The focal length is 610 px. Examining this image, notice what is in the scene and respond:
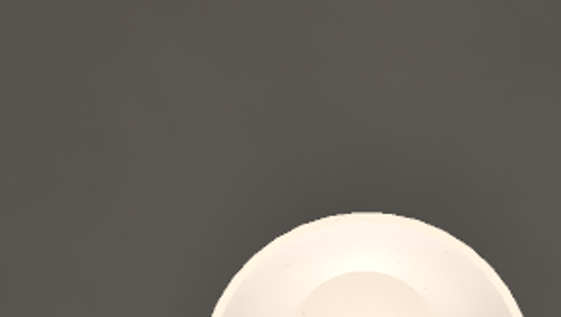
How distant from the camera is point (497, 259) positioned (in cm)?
22.8

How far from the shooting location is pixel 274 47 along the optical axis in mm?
233

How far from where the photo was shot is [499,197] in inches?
8.92

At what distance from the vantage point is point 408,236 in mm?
208

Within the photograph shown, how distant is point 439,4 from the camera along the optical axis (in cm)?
22.5

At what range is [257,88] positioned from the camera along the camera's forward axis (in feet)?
0.77

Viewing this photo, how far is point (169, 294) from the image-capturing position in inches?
9.58
